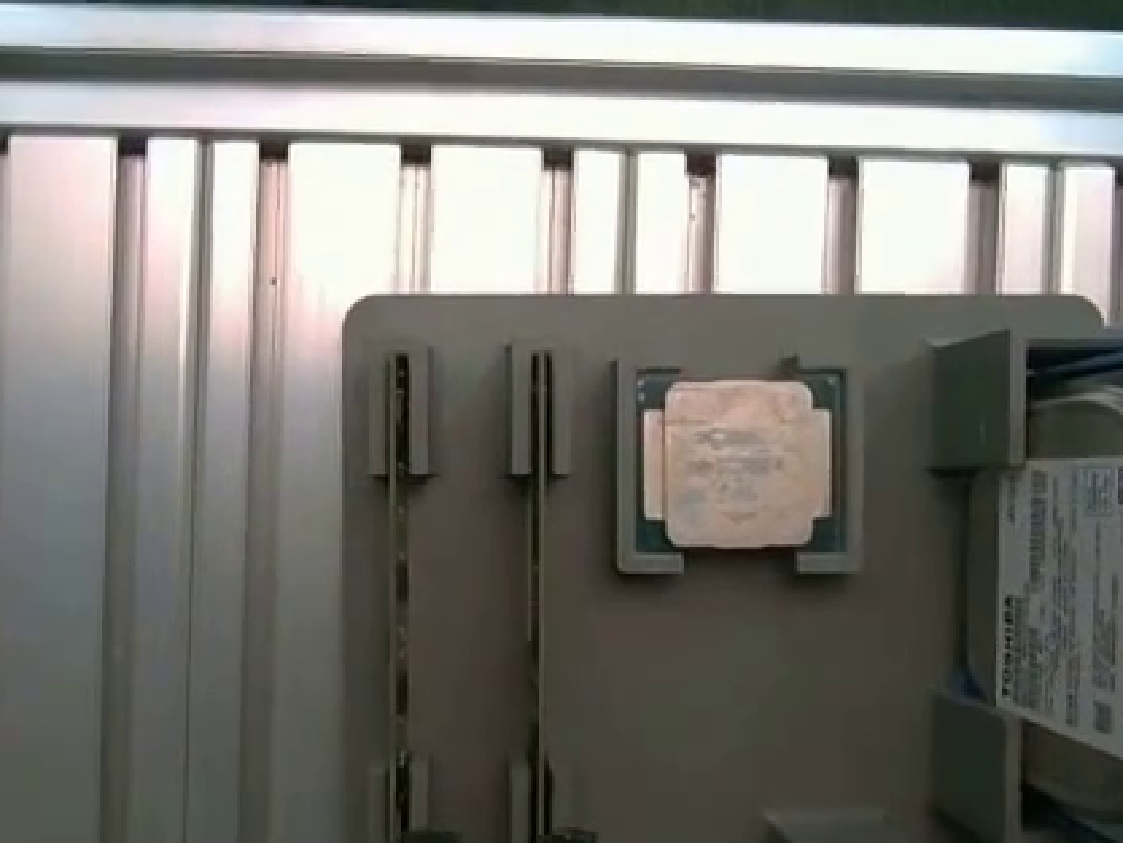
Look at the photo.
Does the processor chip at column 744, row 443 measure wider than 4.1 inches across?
No

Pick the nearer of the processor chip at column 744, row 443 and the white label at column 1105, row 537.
The white label

